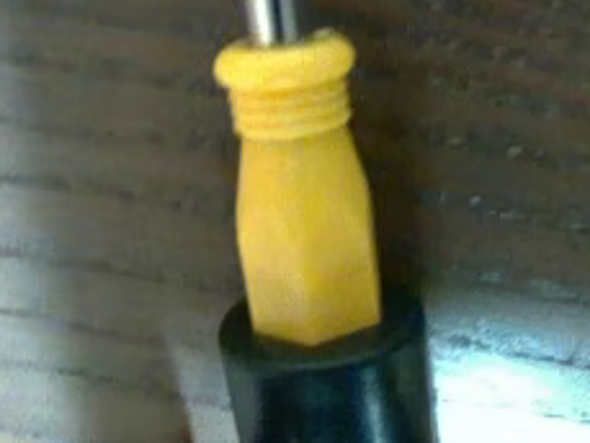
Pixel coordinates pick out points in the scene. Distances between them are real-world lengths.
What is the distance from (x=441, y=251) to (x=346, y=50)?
24 mm

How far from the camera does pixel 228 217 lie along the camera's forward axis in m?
0.083

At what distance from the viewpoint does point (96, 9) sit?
0.254 feet

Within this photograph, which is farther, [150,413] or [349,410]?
[150,413]

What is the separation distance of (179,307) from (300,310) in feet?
0.067

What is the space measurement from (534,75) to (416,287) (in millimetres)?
24

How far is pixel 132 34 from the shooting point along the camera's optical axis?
0.255 ft

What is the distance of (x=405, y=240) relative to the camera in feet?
0.265

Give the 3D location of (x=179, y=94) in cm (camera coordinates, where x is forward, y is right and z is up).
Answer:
(7.9, -1.0, 1.2)

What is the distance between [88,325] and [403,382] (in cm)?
3.5

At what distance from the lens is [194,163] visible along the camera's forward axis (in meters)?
0.081

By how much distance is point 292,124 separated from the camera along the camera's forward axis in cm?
6.7

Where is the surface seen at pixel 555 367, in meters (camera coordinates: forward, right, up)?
(0.084, 0.027, -0.015)

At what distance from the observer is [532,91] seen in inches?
2.90

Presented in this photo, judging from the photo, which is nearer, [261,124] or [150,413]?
[261,124]

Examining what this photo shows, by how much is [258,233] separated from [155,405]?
31 mm

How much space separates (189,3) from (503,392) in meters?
0.049

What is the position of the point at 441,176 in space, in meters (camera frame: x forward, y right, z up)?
(0.078, 0.014, 0.004)

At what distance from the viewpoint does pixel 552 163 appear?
76 millimetres

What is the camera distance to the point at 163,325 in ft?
0.289

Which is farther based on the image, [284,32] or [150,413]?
[150,413]
